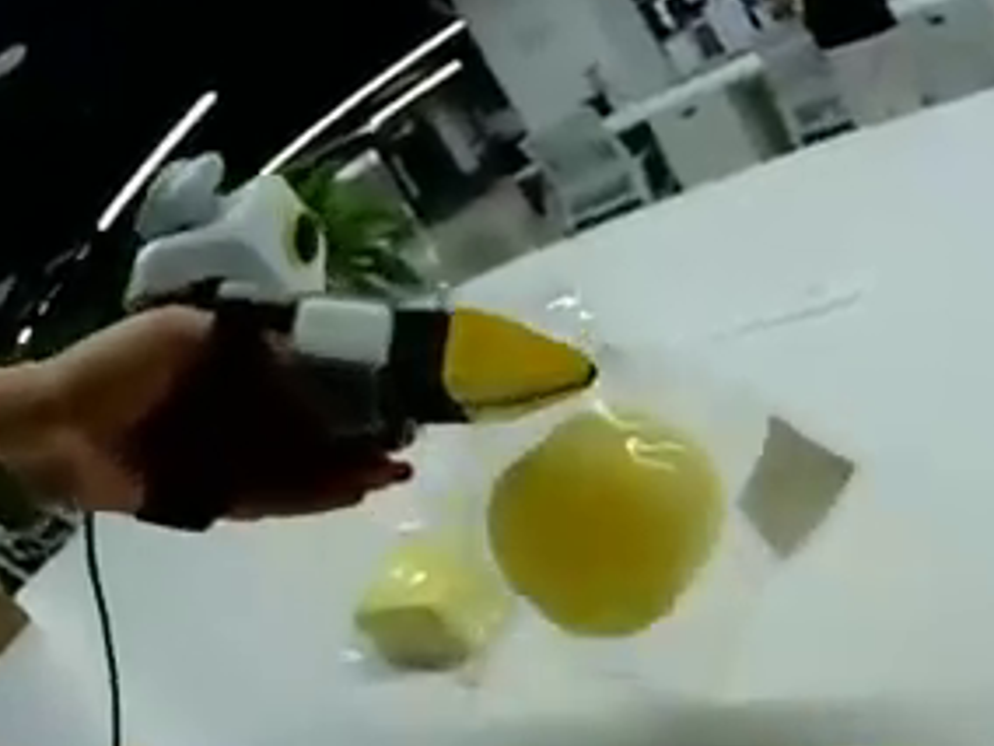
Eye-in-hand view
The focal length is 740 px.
**Exceeds 100 mm in width: the round yellow silicone block at (603,516)?**
No

